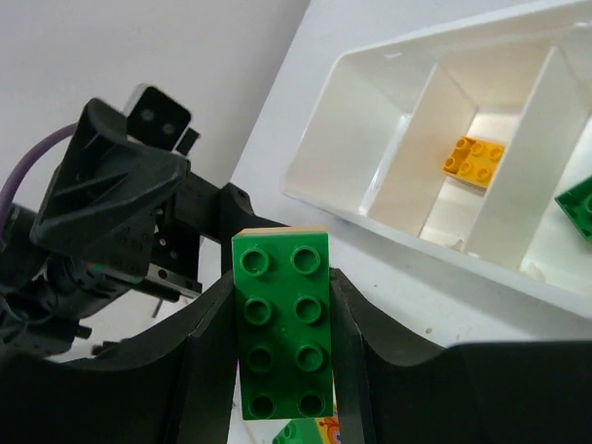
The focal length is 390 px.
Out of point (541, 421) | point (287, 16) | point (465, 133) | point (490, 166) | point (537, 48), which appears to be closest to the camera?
point (541, 421)

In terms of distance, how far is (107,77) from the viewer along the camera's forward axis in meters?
0.663

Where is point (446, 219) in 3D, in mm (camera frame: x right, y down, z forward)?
(119, -2, 301)

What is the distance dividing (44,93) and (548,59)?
70.1cm

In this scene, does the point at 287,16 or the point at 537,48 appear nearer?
the point at 537,48

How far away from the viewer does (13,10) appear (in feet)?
1.915

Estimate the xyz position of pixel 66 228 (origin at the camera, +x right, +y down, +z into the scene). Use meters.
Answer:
(-0.104, 0.003, 0.175)

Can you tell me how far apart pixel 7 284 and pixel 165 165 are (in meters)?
0.170

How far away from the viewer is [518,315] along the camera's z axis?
239mm

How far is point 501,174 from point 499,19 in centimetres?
8.7

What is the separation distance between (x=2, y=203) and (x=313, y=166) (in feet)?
0.778

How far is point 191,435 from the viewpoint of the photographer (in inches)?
2.97

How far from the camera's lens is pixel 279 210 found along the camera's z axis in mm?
537

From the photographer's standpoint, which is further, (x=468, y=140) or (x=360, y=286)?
(x=360, y=286)

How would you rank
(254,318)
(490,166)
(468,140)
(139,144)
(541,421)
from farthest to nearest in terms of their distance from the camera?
1. (468,140)
2. (490,166)
3. (139,144)
4. (254,318)
5. (541,421)

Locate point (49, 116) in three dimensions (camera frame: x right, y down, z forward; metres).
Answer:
(-0.410, -0.175, 0.638)

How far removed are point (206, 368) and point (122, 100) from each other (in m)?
0.706

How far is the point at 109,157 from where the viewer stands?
0.665ft

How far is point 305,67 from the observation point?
2.098ft

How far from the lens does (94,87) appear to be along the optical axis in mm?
659

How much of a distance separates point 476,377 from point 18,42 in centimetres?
77.3

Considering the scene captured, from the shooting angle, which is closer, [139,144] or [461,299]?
[139,144]

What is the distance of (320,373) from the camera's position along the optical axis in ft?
0.423
